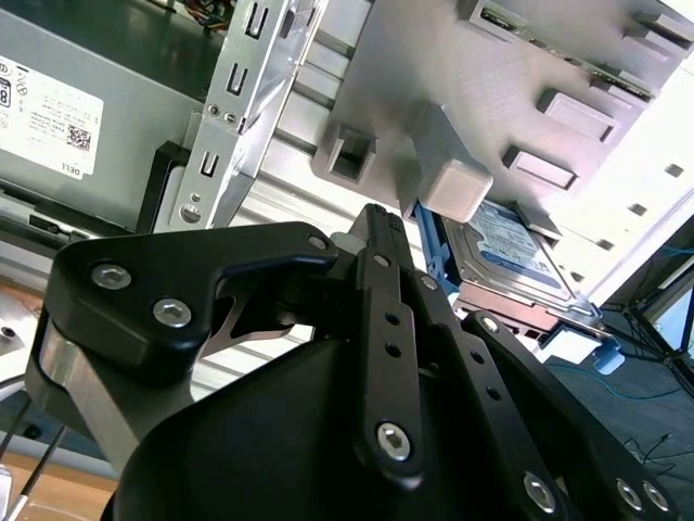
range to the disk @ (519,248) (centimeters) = 29.2
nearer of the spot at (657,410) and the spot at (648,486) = spot at (648,486)
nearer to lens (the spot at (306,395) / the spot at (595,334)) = spot at (306,395)
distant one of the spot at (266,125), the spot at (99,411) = spot at (266,125)
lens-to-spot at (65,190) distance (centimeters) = 20.6
